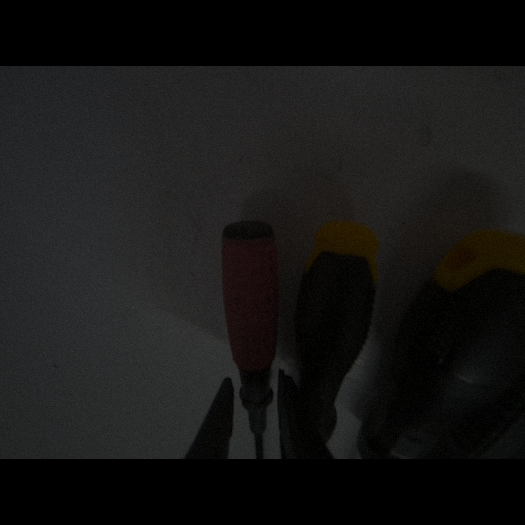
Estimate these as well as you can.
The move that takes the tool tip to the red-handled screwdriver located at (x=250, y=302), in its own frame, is 0.00 m left, 0.04 m up and 0.00 m back.
